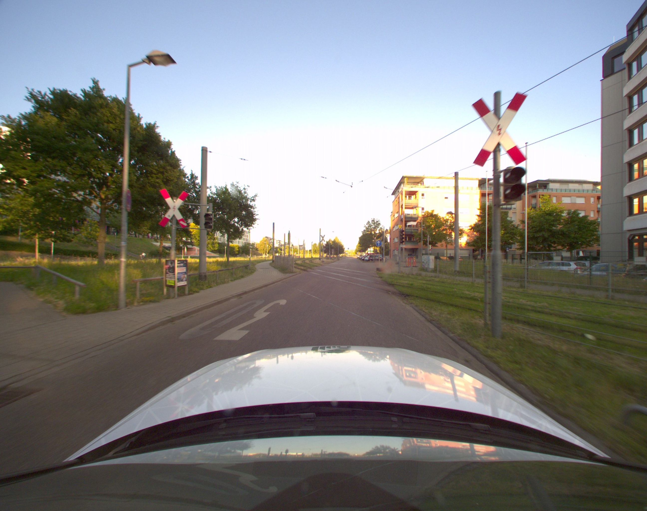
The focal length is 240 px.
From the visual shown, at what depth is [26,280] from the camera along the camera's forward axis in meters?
9.19

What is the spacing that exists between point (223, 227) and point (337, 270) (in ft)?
46.4

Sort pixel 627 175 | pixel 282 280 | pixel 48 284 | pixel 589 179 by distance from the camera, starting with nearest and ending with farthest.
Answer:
pixel 48 284 < pixel 282 280 < pixel 627 175 < pixel 589 179

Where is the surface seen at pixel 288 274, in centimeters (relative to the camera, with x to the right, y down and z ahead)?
(-284, 145, 1743)

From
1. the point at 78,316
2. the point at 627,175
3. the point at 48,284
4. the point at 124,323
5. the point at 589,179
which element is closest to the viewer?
the point at 124,323

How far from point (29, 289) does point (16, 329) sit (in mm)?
5317

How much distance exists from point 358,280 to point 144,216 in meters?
15.3

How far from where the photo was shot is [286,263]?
22.7 meters

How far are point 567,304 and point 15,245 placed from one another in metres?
61.9

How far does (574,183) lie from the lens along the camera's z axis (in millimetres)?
51264

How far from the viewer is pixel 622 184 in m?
25.3

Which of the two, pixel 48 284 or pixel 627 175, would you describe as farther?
pixel 627 175

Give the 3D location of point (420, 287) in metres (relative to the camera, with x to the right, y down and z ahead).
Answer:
(4.11, 1.47, 10.77)

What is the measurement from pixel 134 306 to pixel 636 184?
36803mm

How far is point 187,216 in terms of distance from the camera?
23870mm

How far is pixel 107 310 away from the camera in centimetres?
614

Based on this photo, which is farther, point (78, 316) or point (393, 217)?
point (393, 217)

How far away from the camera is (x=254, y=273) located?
18270 millimetres

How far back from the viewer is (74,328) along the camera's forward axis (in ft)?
15.7

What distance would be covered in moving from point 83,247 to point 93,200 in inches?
1987

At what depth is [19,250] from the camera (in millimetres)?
37175

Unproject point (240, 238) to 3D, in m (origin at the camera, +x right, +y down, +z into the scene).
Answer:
(-12.16, -2.16, 33.58)

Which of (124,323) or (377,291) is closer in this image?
(124,323)
